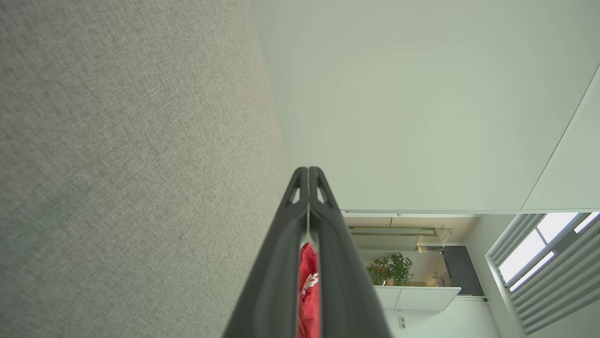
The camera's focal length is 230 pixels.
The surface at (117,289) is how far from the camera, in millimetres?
125 millimetres
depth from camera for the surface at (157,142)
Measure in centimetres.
14.4 centimetres
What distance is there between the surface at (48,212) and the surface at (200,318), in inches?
5.8 inches
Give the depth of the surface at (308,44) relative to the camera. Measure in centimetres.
53.9 centimetres
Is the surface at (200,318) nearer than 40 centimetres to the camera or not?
Yes
